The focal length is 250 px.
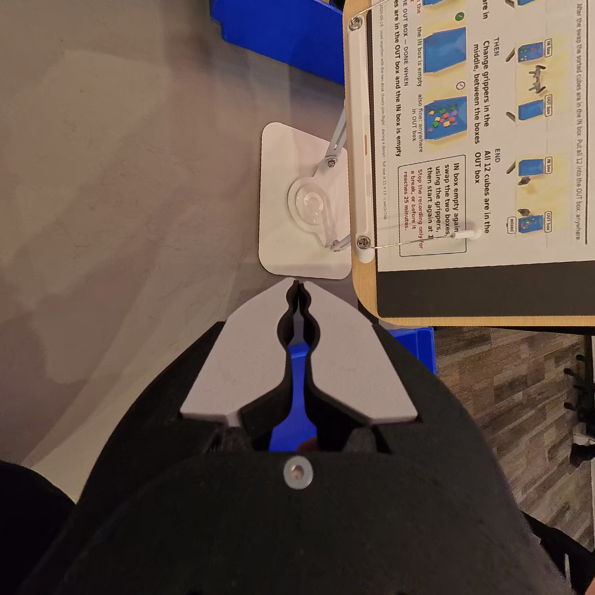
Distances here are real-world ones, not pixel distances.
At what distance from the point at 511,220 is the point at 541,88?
0.101m

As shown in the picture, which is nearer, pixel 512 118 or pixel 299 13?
pixel 512 118

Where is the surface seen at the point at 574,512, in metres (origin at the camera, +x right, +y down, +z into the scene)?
(3.263, 2.529, 2.942)

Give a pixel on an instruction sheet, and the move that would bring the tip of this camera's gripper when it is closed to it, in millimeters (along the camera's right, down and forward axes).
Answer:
(467, 161), offset (142, -107, 65)

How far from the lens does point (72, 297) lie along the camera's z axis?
0.866ft

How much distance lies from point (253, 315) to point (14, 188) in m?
0.319

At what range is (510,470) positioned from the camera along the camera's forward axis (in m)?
2.283

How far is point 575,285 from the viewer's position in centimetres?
19.0

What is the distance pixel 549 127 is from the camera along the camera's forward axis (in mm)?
192

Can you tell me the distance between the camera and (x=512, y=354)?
2.320m

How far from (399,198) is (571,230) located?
0.418 feet

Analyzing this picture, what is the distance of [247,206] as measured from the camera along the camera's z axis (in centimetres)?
35.3

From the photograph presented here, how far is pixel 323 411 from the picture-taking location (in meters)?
0.071

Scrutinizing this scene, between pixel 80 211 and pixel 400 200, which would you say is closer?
pixel 400 200

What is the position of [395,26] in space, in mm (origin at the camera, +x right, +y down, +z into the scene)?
(88, -243, 224)

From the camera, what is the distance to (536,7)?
19.2 cm

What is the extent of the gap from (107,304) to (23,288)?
69mm

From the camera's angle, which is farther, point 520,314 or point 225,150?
point 225,150
